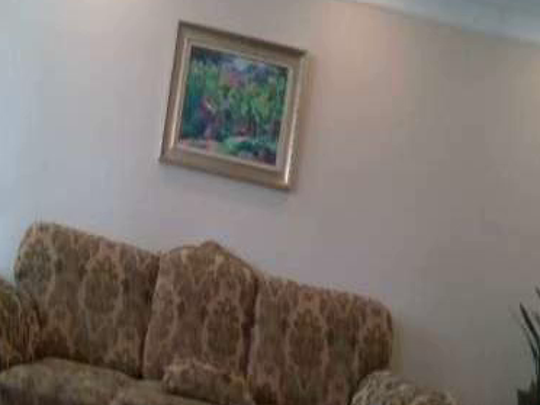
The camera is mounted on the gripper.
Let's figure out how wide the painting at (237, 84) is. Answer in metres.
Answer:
0.781
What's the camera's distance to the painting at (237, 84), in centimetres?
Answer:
288.0
